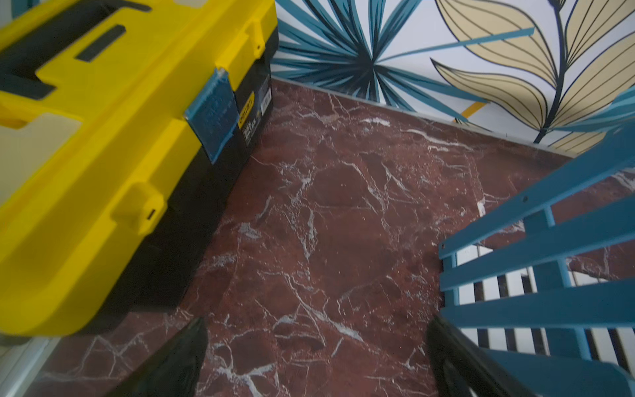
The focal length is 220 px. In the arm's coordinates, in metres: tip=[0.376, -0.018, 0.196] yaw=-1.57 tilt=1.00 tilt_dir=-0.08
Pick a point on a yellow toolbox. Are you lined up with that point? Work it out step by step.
Yellow toolbox: pixel (115, 189)
Spot straight below the gripper: (296, 330)
Gap right in the image ≈ -0.125 m
Gap up in the image ≈ 0.072 m
Image right, in the arm's axes = (cos(yaw), sin(yaw)) = (cos(-1.57), sin(-1.57)) = (0.001, -1.000)
Image up, in the arm's axes = (-sin(yaw), cos(yaw)) = (1.000, 0.001)
Move = gap right × image right + gap up × image up = -0.125 × (0.001, -1.000) + 0.072 × (1.000, 0.001) = (0.072, 0.125) m
Target = tip + move = (0.376, -0.018) + (0.072, 0.125) = (0.448, 0.107) m
Distance to move = √(0.072² + 0.125²) = 0.144 m
Lined up (within 0.02 m)? 0.144 ≥ 0.02, so no
